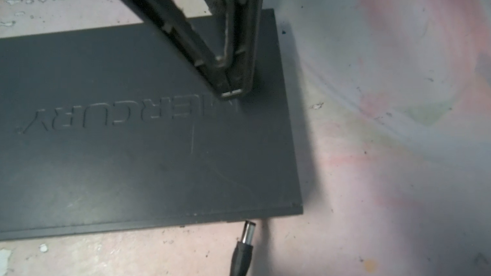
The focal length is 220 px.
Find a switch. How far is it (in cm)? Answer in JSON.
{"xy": [117, 165], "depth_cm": 10.6}
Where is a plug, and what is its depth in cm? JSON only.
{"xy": [243, 249], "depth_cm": 9.9}
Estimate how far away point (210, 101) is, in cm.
11.2
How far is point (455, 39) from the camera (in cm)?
13.9
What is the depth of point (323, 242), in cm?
11.4
